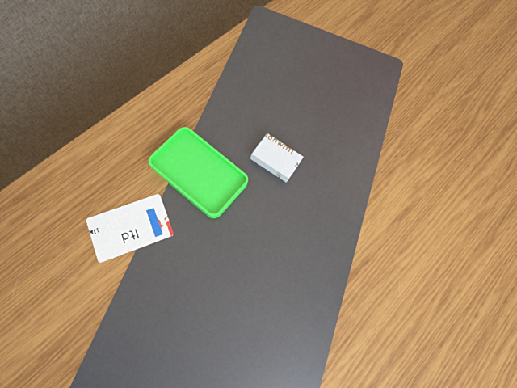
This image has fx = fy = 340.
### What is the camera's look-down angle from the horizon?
Approximately 71 degrees.

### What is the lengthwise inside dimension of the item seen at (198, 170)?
Approximately 0.105 m.

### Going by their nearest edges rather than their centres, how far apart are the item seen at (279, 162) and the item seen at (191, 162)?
Approximately 0.024 m.

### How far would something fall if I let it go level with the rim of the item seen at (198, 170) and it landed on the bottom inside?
Approximately 0.009 m.

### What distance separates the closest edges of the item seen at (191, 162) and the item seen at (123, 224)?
Approximately 0.018 m.

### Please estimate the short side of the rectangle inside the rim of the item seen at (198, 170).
Approximately 0.063 m.

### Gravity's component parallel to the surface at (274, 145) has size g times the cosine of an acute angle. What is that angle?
Approximately 90 degrees.

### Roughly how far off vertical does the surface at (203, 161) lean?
Approximately 90 degrees.

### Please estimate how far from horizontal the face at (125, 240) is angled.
Approximately 0 degrees.

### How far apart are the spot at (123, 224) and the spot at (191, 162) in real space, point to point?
Approximately 0.108 m.

